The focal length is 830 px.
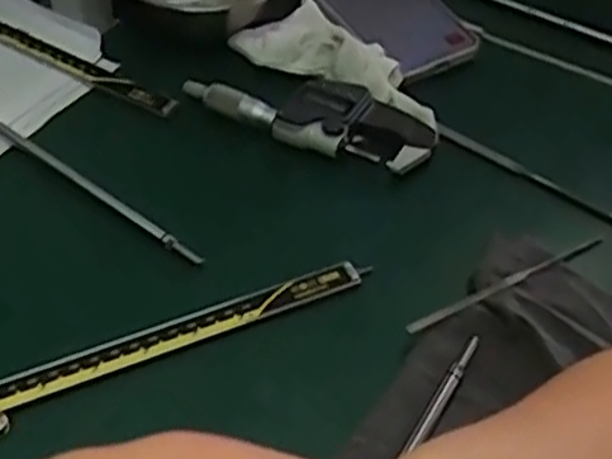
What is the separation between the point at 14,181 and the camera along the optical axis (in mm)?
473

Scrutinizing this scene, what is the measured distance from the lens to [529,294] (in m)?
0.428

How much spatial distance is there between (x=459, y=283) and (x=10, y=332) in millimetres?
239

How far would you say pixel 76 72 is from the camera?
531 mm

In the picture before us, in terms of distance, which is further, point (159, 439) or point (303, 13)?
point (303, 13)

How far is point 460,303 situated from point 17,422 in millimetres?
226

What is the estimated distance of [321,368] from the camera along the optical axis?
1.355 feet

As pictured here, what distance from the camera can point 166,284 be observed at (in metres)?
0.437

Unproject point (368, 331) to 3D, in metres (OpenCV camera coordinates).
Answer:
(0.031, 0.052, 0.418)

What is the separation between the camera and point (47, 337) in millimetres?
434

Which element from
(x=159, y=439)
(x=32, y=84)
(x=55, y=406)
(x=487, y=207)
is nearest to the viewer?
(x=159, y=439)

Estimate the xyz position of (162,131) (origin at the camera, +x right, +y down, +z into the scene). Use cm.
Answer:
(-8.8, -6.0, 50.5)

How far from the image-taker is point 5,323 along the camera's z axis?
0.438 m

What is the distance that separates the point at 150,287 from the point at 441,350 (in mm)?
155

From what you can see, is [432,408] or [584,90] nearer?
[432,408]

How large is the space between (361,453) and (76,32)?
1.098 feet

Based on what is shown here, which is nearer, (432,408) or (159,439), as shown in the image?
(159,439)

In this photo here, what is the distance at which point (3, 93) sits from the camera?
52.6cm

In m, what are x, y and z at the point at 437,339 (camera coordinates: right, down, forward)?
(0.066, 0.055, 0.418)

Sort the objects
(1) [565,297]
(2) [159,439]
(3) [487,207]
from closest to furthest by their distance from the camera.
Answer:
(2) [159,439] < (1) [565,297] < (3) [487,207]

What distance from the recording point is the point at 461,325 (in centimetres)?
42.1

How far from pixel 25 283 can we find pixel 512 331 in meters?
0.258

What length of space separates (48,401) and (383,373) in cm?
16.1
